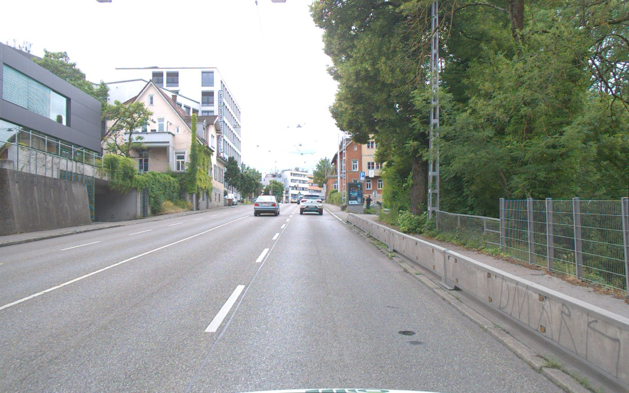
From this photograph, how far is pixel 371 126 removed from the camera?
75.9 ft

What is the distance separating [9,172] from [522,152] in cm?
1938

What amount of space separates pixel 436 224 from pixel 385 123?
6.79 metres

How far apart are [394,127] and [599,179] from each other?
9344 millimetres

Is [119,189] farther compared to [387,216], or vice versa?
[119,189]

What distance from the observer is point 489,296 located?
692 cm

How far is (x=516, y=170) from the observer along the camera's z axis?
1549 cm

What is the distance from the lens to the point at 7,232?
20516mm

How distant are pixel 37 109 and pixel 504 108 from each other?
31911 millimetres

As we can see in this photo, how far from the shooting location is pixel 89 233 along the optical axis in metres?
23.3

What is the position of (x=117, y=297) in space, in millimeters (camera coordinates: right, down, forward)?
(-2999, 1478, 7841)

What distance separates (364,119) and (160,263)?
13.4m

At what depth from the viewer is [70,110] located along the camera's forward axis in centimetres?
4063

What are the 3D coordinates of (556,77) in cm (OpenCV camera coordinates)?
(692, -323, 1549)

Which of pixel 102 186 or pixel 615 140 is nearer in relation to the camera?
pixel 615 140

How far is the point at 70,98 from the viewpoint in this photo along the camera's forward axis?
40229 millimetres

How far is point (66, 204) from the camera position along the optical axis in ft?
85.2

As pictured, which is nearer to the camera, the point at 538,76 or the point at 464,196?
the point at 538,76

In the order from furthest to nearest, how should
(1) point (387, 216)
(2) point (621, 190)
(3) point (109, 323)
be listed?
(1) point (387, 216)
(2) point (621, 190)
(3) point (109, 323)

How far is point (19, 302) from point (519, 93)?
40.7 feet

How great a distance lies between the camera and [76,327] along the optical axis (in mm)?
6080

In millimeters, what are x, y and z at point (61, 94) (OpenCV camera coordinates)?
(-19060, -6930, 39073)

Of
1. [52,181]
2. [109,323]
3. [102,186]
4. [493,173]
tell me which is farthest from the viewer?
[102,186]
